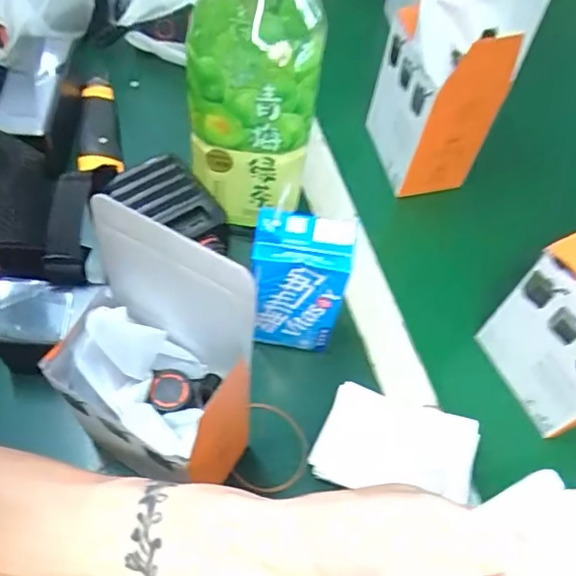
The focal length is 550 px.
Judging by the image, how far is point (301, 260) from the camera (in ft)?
1.16

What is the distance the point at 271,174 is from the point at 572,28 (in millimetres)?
225

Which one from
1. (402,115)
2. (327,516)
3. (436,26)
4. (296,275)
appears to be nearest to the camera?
(327,516)

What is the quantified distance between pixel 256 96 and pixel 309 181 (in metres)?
0.19

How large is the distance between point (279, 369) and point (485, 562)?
0.827 feet

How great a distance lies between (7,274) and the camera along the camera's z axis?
384 millimetres

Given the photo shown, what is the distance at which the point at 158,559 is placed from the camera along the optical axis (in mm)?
215

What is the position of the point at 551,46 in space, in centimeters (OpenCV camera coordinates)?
(18.7, -16.8, 45.6)

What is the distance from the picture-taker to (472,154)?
20.56 inches

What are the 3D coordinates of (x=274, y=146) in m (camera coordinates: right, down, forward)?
(-0.012, -0.099, 0.422)

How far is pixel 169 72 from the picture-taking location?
574 mm

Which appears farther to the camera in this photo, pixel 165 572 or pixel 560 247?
pixel 560 247

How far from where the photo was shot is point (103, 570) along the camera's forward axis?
223 mm

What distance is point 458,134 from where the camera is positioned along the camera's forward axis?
491 millimetres

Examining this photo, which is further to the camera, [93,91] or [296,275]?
[93,91]

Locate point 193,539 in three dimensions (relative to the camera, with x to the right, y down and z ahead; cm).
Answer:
(-3.9, 10.4, 21.0)

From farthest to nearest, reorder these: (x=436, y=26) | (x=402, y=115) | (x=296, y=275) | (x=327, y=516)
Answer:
(x=402, y=115) → (x=436, y=26) → (x=296, y=275) → (x=327, y=516)

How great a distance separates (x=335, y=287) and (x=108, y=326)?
0.494 feet

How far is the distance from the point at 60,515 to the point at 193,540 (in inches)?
2.88

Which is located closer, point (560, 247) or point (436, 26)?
point (560, 247)

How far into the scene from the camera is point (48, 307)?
1.228 feet

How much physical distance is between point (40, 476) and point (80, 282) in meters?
0.17

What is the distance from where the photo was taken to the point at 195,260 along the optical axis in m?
0.25
